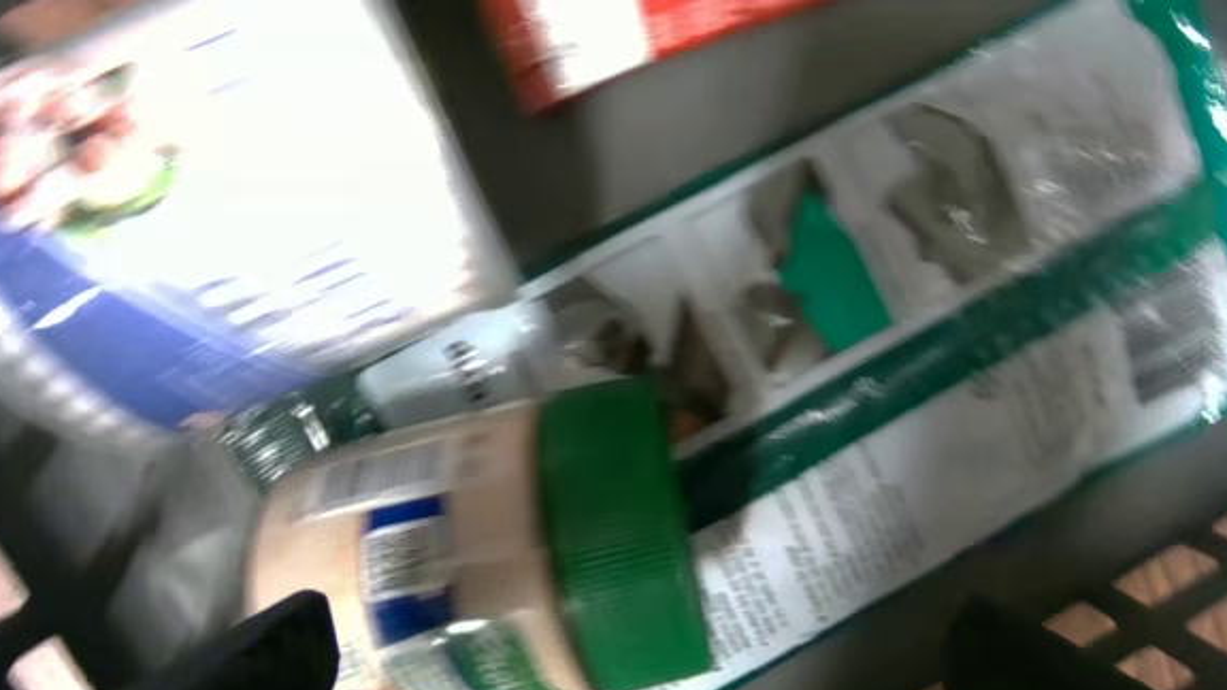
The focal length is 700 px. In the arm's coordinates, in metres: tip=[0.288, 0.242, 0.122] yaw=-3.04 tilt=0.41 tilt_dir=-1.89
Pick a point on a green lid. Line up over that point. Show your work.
Green lid: at (616, 518)
Going straight down, the gripper lands at: (603, 560)
Offset right in the picture ≈ 0.003 m
Offset up in the picture ≈ 0.007 m
Picture right, in the arm's axes = (cos(yaw), sin(yaw)) = (cos(-3.04), sin(-3.04)) = (-0.995, -0.101)
Picture up, in the arm's axes = (-sin(yaw), cos(yaw)) = (0.101, -0.995)
Move = offset right · picture right + offset up · picture up = 0.003 · (-0.995, -0.101) + 0.007 · (0.101, -0.995) = (-0.002, -0.007) m
Goal = tip + move = (0.288, 0.242) + (-0.002, -0.007) = (0.286, 0.235) m
Length of the move = √((-0.002)² + (-0.007)²) = 0.007 m
Lined up to begin with (within 0.02 m)? 0.007 < 0.02, so yes
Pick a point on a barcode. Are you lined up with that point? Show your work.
Barcode: at (399, 475)
Going straight down, the gripper lands at: (603, 560)
Offset right in the picture ≈ -0.037 m
Offset up in the picture ≈ 0.012 m
Picture right, in the arm's axes = (cos(yaw), sin(yaw)) = (cos(-3.04), sin(-3.04)) = (-0.995, -0.101)
Picture up, in the arm's axes = (-sin(yaw), cos(yaw)) = (0.101, -0.995)
Move = offset right · picture right + offset up · picture up = -0.037 · (-0.995, -0.101) + 0.012 · (0.101, -0.995) = (0.038, -0.008) m
Goal = tip + move = (0.288, 0.242) + (0.038, -0.008) = (0.326, 0.234) m
Length of the move = √(0.038² + (-0.008)²) = 0.039 m
Lined up (within 0.02 m)? 0.039 ≥ 0.02, so no
